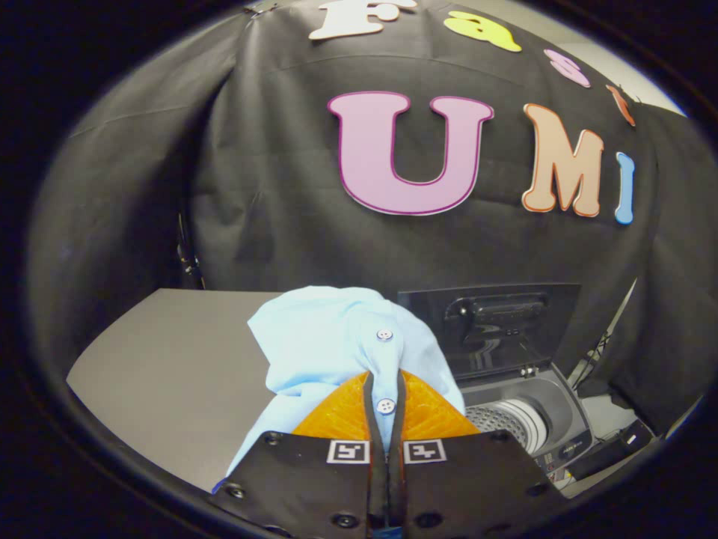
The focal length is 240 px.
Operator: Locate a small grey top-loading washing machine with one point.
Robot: x=543, y=419
